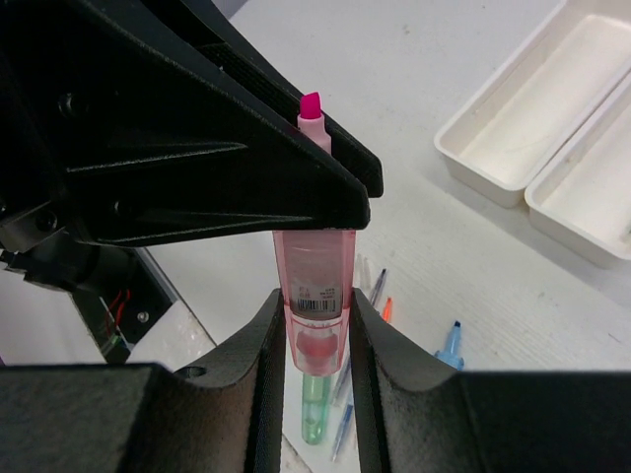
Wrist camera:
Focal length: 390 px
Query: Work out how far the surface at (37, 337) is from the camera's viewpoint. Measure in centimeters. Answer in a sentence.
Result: The depth of the surface at (37, 337) is 53.4 centimeters.
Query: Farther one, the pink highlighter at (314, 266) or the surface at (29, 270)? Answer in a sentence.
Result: In terms of distance to the camera, between the pink highlighter at (314, 266) and the surface at (29, 270) the larger belongs to the surface at (29, 270).
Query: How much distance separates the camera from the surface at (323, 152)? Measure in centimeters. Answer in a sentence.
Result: The camera is separated from the surface at (323, 152) by 10.0 centimeters.
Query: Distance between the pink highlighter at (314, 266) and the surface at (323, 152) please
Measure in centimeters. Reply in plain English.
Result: Straight-line distance, the pink highlighter at (314, 266) to the surface at (323, 152): 3.9 centimeters.
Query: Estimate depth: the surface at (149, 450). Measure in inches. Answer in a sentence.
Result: Looking through the camera, the surface at (149, 450) is about 1.4 inches away.
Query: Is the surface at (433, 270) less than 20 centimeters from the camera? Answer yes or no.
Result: No
